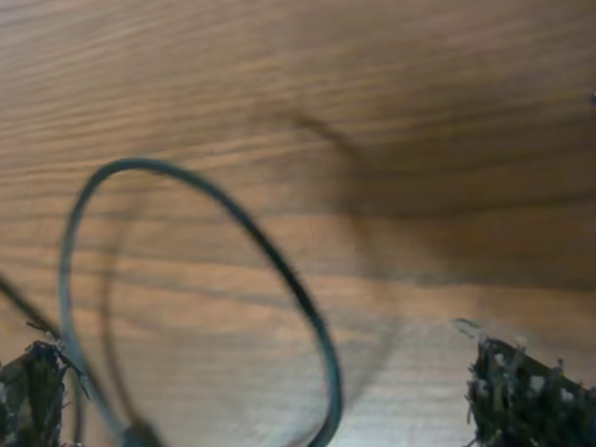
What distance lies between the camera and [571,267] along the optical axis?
167 mm

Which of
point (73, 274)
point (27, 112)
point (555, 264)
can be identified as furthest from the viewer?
point (27, 112)

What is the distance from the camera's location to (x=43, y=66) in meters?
0.269

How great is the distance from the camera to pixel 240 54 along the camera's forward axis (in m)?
0.224

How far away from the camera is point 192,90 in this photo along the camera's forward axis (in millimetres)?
230

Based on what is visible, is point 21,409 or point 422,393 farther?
point 422,393

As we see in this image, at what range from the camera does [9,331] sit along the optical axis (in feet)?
0.804

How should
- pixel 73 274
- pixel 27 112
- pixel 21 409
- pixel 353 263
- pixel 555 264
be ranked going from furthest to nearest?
pixel 27 112, pixel 73 274, pixel 353 263, pixel 555 264, pixel 21 409

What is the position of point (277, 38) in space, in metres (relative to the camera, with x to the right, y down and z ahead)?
(-0.010, -0.086, 0.219)

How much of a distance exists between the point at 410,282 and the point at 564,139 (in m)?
0.073

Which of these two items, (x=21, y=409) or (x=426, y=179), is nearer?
(x=21, y=409)

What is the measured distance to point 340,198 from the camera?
0.197 meters

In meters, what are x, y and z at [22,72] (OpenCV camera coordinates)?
(-0.169, -0.093, 0.275)

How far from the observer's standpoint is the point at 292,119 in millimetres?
209

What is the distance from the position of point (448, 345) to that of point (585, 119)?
9.2 cm

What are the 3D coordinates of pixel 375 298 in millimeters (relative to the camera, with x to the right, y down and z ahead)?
(29, 29, 186)

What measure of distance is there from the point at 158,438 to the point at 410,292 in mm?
127

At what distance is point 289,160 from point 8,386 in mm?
149

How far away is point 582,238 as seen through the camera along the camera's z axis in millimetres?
167

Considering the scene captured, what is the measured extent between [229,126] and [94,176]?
0.267ft

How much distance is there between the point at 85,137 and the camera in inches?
9.79

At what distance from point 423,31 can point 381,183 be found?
65 mm

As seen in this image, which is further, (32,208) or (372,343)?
(32,208)
